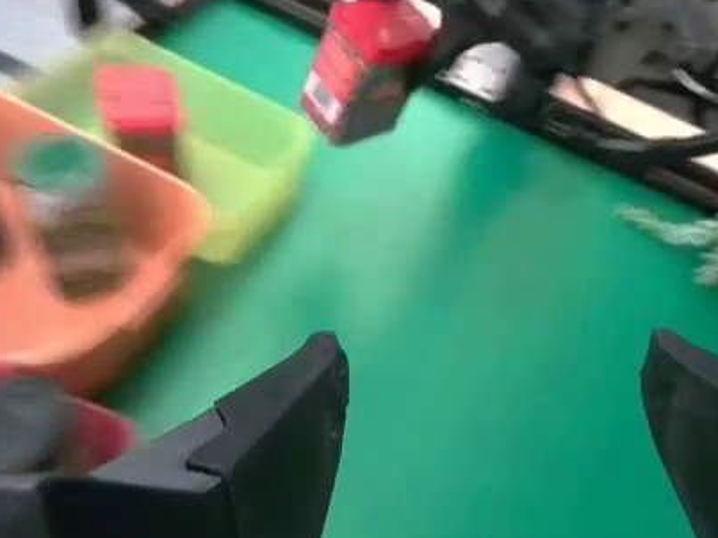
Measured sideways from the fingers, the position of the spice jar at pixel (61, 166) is 0.22 m to the left.
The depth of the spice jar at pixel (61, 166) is 0.31 m.
